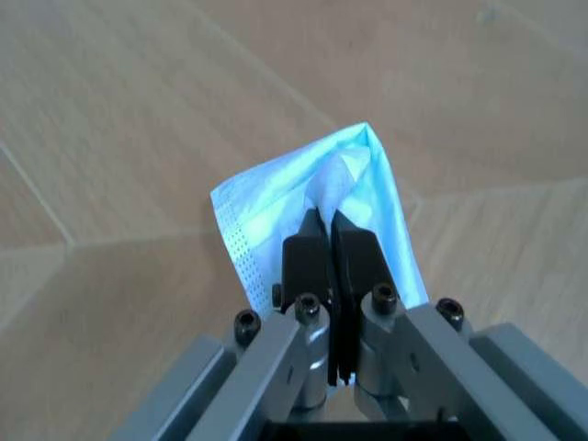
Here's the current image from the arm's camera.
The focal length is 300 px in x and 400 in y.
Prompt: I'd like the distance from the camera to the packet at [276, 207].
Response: around 15 centimeters

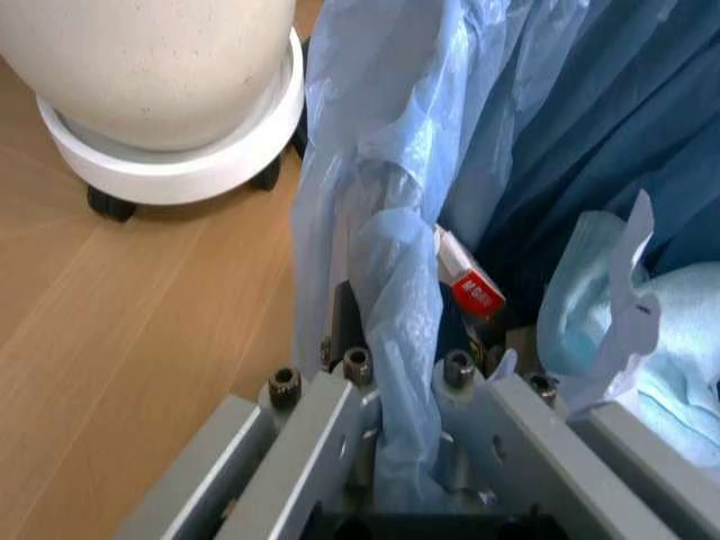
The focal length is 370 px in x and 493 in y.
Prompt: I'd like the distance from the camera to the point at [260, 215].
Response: around 60 centimeters

